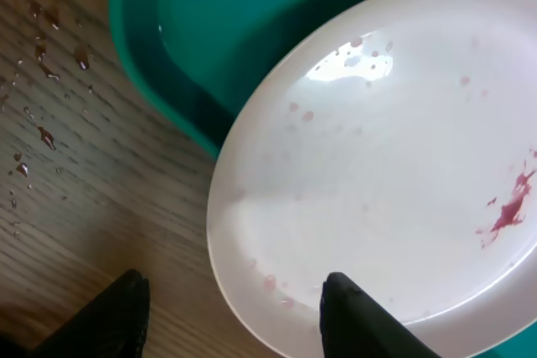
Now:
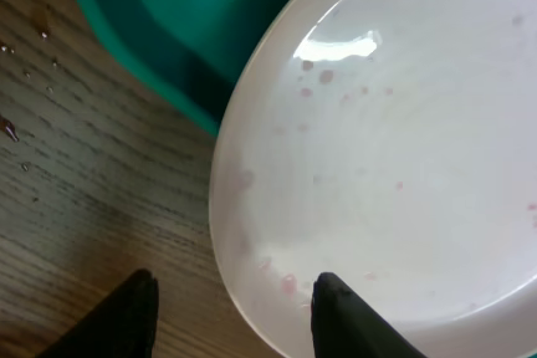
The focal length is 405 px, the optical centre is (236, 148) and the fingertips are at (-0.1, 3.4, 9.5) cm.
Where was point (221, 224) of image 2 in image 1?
[216, 228]
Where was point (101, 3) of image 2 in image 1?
[132, 49]
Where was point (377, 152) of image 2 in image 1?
[347, 179]
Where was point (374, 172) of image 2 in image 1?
[344, 195]
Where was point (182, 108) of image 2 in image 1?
[189, 133]
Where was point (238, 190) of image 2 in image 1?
[231, 202]
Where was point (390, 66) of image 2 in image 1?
[361, 111]
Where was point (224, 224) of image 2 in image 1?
[218, 228]
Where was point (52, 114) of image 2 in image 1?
[84, 130]
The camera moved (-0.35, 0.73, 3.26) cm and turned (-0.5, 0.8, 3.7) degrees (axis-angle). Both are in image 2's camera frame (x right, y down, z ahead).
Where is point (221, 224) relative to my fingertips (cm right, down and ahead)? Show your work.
In image 1: (216, 228)
Lens distortion: small
With the camera's turn undone = (216, 228) rotated by (0.5, -0.8, -3.7) degrees = (215, 226)
Disparity in x = 215 - 221 = -6 px, too small to triangulate
Depth by eye: about 12.9 cm
Right of the camera = (x - centre x) * depth / focal length = (221 - 236) * 12.9 / 405 = -0.5 cm
Down from the camera = (y - centre y) * depth / focal length = (224 - 148) * 12.9 / 405 = 2.4 cm
Offset = (right, down, depth) - fingertips = (-0.5, 2.4, 12.9) - (-0.1, 3.4, 9.5) = (-0.4, -1.0, 3.4) cm
Between the fingers? no
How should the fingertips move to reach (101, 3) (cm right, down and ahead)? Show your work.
In image 1: (132, 49)
Lens distortion: small
With the camera's turn undone = (132, 49) rotated by (0.5, -0.8, -3.7) degrees = (119, 52)
Disparity in y = 52 - 3 = 49 px
Pixels from centre = 52 - 148 = -96 px
Depth = (focal length * move down - pixels from centre * move ahead) / disparity = (405 * 0.73 - (-96) * 3.26) / 49 = (295.65 - (-312.96)) / 49 = 608.61 / 49 = 12.4 cm
Right of the camera = (x - centre x) * depth / focal length = (101 - 236) * 12.4 / 405 = -4.1 cm
Down from the camera = (y - centre y) * depth / focal length = (3 - 148) * 12.4 / 405 = -4.4 cm
Offset = (right, down, depth) - fingertips = (-4.1, -4.4, 12.4) - (-0.1, 3.4, 9.5) = (-4.0, -7.8, 2.9) cm
Between the fingers? no
